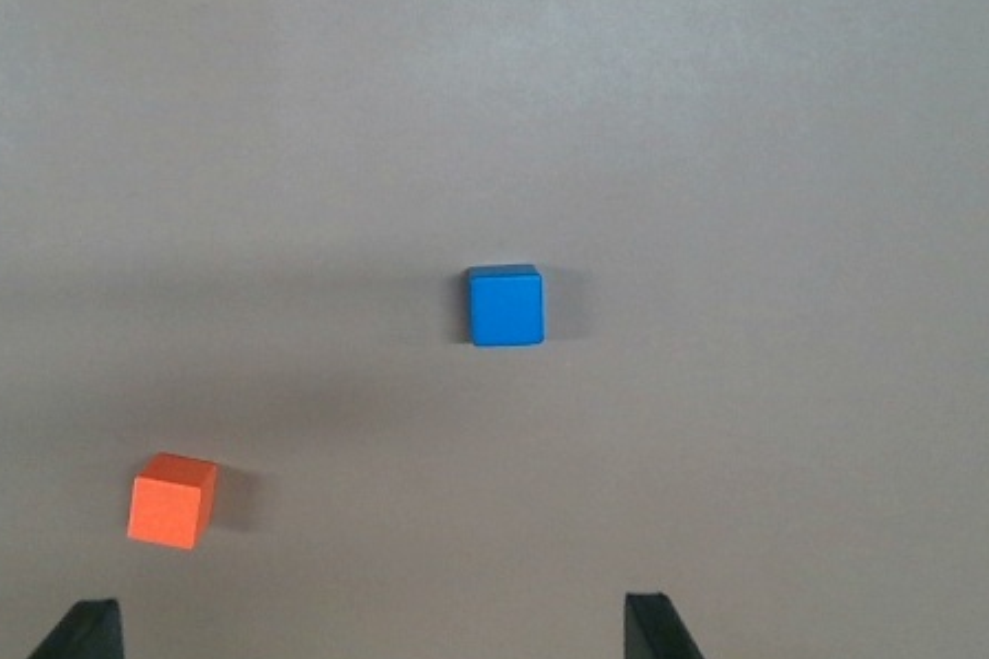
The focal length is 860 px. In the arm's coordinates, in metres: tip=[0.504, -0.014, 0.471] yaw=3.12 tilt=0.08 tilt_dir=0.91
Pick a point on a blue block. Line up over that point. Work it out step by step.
Blue block: pixel (505, 294)
Going straight down, the gripper lands at: (440, 263)
Offset right in the image ≈ 0.046 m
Offset up in the image ≈ -0.015 m
Image right, in the arm's axes = (cos(yaw), sin(yaw)) = (cos(3.12), sin(3.12)) = (-1.000, 0.022)
Image up, in the arm's axes = (-sin(yaw), cos(yaw)) = (-0.022, -1.000)
Move = offset right × image right + offset up × image up = 0.046 × (-1.000, 0.022) + (-0.015) × (-0.022, -1.000) = (-0.046, 0.016) m
Goal = tip + move = (0.504, -0.014) + (-0.046, 0.016) = (0.458, 0.002) m
Distance to move = √((-0.046)² + 0.016²) = 0.049 m
Already lined up (within 0.02 m)? 0.049 ≥ 0.02, so no
